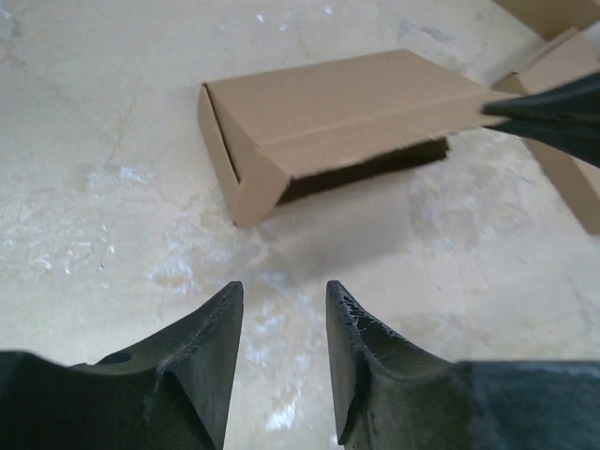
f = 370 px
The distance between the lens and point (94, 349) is 242 mm.
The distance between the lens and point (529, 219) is 381 mm.
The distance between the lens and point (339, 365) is 94 mm.
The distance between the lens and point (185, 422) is 70 mm.
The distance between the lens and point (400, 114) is 220 mm.
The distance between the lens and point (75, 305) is 244 mm.
